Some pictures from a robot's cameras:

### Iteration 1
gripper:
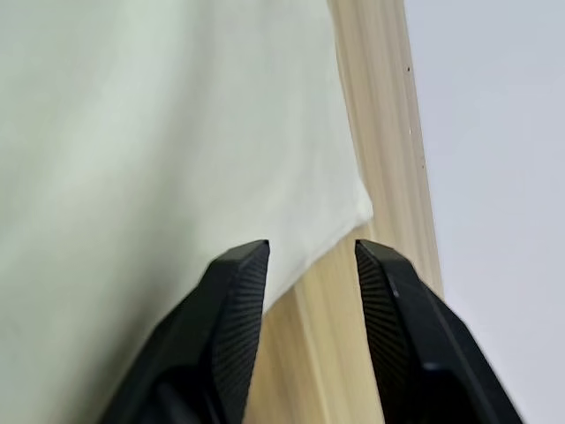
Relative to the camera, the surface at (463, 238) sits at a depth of 45.5 centimetres.
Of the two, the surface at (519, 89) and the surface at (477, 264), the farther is the surface at (477, 264).
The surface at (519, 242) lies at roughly 41.3 centimetres from the camera.

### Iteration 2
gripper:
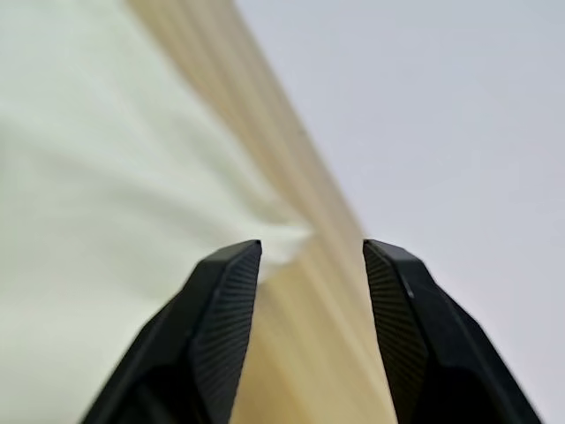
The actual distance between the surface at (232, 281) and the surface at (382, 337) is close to 4.5 centimetres.
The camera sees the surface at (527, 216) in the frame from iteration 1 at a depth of 39.9 centimetres.
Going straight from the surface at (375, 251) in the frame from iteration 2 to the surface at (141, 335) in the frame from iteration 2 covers 6.7 centimetres.
